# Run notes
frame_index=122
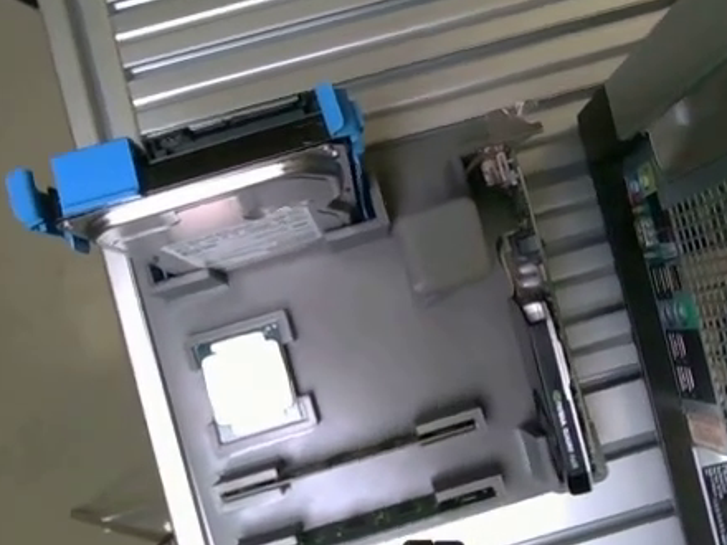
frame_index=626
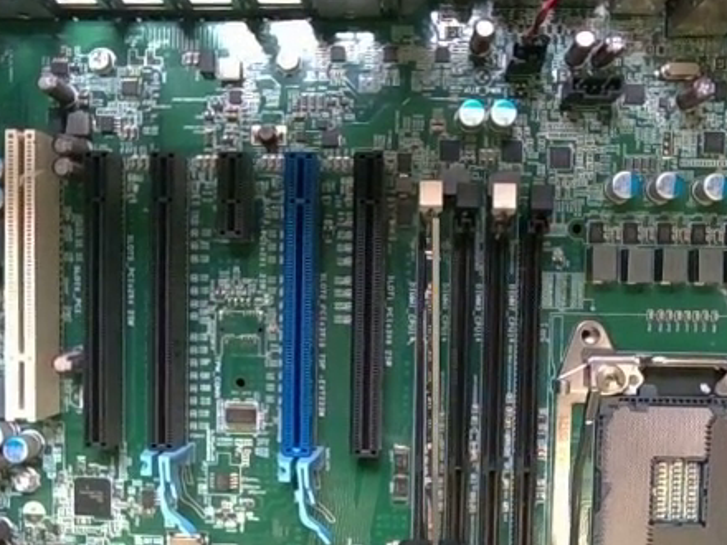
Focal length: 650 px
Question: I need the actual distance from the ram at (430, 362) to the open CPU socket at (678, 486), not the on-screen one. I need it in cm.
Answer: 8.5

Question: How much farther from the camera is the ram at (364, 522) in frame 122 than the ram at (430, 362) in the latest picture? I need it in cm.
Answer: 14.3

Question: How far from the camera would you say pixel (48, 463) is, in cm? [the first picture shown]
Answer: 121.5

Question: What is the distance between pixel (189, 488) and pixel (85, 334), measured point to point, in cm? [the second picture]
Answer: 5.7

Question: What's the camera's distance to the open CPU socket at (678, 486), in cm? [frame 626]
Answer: 19.1

